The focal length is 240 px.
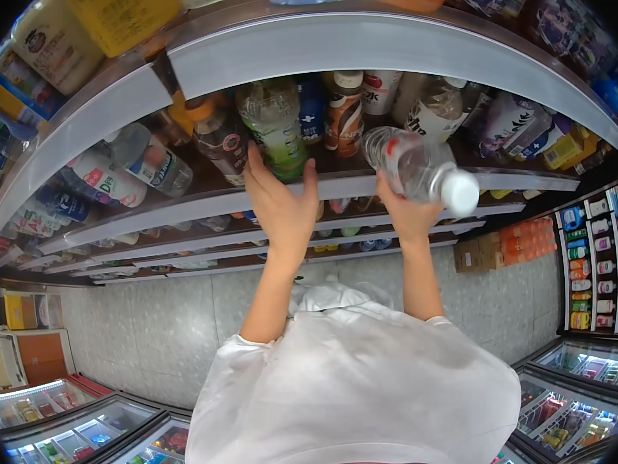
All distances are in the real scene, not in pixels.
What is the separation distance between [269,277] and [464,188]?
0.856ft

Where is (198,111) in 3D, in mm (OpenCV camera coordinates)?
(-107, -117, 191)

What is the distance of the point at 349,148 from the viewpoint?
1.106 ft

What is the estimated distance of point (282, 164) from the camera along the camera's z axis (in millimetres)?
327

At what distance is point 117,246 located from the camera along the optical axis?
72.5 cm

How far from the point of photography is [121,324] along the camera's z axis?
1.522 m

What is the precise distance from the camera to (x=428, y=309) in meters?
0.333

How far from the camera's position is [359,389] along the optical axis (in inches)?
7.66

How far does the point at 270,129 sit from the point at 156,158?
17.8 centimetres

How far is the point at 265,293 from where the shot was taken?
333mm

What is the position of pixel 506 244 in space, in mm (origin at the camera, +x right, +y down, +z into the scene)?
(984, 53, 880)

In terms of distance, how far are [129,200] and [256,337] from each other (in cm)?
33.8

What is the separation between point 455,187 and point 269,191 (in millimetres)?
190

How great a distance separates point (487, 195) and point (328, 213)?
0.615 metres

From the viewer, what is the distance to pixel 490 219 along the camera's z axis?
94.2cm

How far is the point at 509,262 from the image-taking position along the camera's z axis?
87.6 centimetres

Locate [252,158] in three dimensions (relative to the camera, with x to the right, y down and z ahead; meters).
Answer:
(-0.064, -0.084, 0.259)
